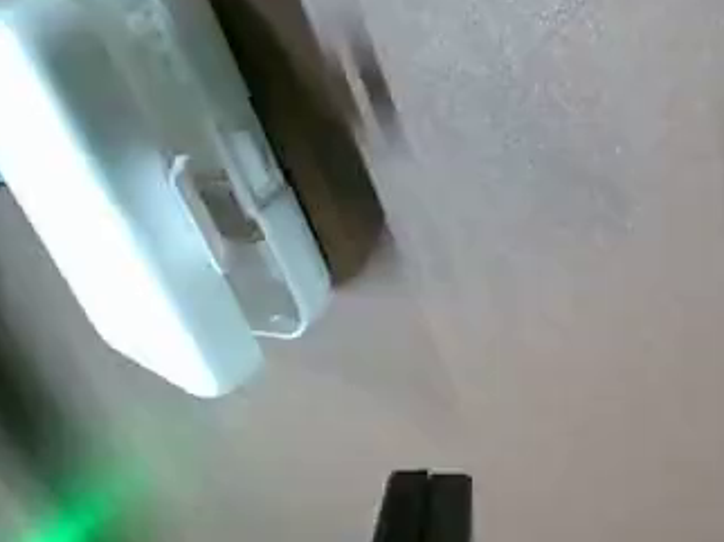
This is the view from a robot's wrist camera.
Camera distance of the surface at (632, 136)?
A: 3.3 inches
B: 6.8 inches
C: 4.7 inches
B

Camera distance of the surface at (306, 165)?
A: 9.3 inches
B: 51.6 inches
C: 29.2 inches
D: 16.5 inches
A

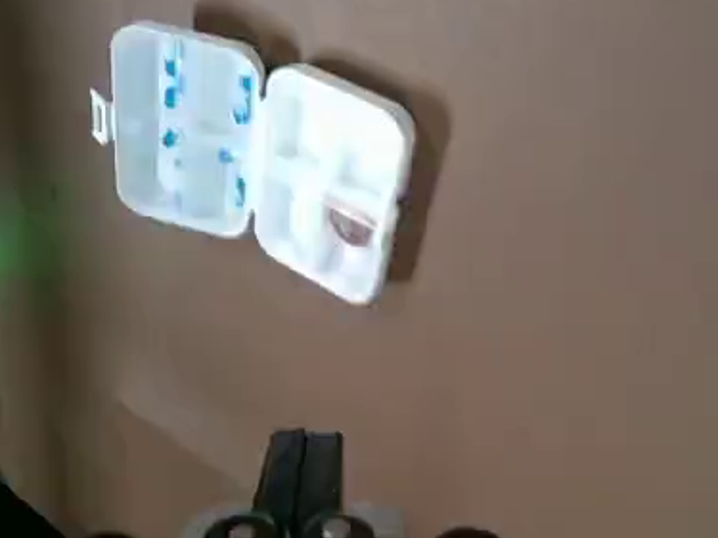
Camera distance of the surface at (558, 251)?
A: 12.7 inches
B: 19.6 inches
A

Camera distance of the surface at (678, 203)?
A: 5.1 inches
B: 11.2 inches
B

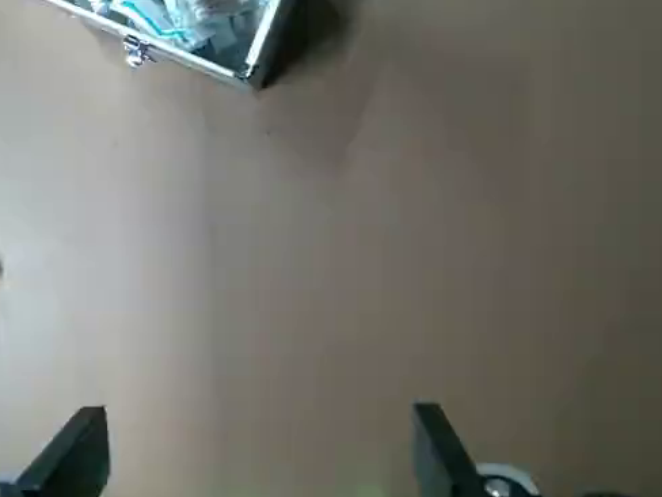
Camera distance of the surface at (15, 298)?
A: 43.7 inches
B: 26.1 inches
B

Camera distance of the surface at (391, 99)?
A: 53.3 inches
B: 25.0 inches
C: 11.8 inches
B

